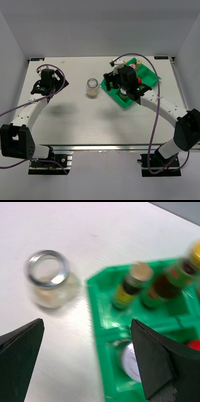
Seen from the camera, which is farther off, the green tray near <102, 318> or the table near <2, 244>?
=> It would be the table.
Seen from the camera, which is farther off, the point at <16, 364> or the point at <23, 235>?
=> It would be the point at <23, 235>.
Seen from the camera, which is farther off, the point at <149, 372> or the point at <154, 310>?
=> It would be the point at <154, 310>.
